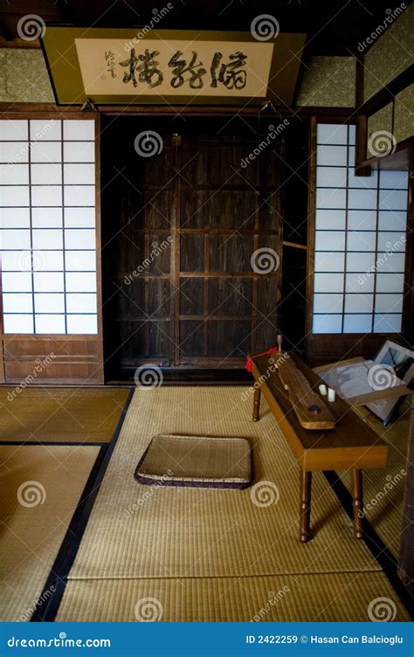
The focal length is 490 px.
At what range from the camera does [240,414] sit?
373 cm

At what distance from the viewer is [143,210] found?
5.21 metres

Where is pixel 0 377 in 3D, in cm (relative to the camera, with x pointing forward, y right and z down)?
(468, -196, 47)

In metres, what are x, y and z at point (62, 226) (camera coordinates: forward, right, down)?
(4.62, -1.36, -0.95)

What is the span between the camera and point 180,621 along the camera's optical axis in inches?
66.2

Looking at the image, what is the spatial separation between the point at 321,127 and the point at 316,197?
2.10 feet

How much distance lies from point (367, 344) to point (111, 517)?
11.1 ft

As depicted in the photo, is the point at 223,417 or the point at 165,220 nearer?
the point at 223,417

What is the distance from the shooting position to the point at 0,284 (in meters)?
4.71

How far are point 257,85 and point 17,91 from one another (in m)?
2.16

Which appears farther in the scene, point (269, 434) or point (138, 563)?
point (269, 434)

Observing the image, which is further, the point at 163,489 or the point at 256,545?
the point at 163,489

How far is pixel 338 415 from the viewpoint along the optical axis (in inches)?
96.3

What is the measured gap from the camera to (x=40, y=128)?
4.50 m

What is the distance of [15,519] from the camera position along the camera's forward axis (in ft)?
7.66

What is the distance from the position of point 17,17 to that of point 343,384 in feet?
13.0

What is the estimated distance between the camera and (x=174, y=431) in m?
3.39

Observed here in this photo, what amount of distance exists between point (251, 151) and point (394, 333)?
2.39m

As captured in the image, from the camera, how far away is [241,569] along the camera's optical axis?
1979 millimetres

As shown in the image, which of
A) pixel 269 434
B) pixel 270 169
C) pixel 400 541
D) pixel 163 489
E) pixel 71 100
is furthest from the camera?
pixel 270 169

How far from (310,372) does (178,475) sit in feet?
3.57

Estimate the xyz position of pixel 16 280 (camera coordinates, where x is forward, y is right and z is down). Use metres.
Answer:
(4.69, -1.82, -0.46)

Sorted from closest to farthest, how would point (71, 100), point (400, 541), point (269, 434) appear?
1. point (400, 541)
2. point (269, 434)
3. point (71, 100)
